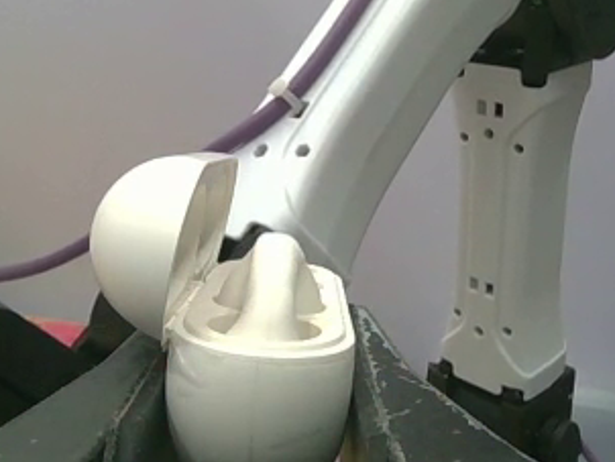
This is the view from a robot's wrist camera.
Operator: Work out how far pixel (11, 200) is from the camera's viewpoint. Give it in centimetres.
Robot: The camera is 86.4 centimetres from pixel (11, 200).
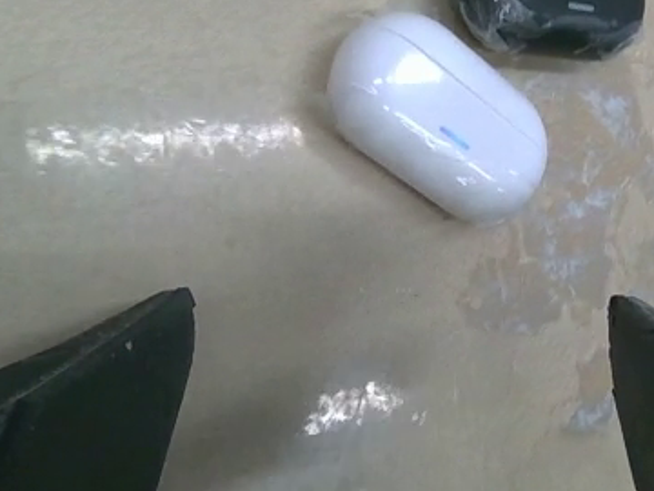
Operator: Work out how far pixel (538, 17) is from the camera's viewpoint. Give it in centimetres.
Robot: The camera is 18.6 centimetres from pixel (538, 17).
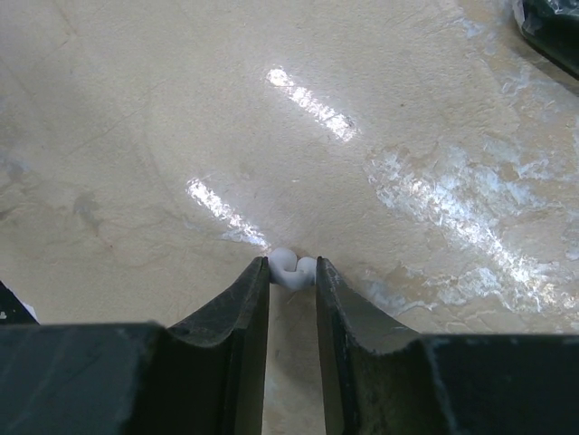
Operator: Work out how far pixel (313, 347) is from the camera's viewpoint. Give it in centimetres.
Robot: The camera is 16.2 centimetres from pixel (313, 347).
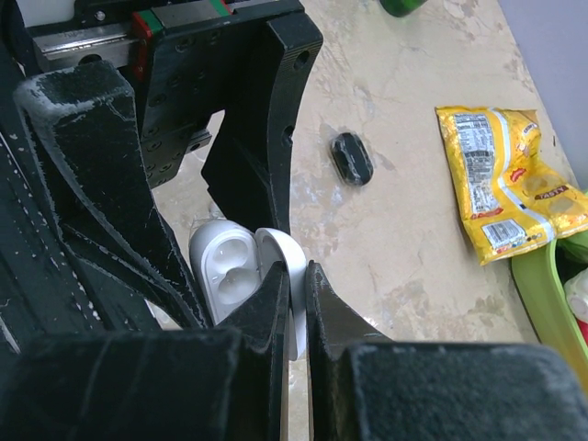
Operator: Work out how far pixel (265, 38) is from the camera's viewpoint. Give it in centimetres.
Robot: The camera is 11.6 centimetres from pixel (265, 38).
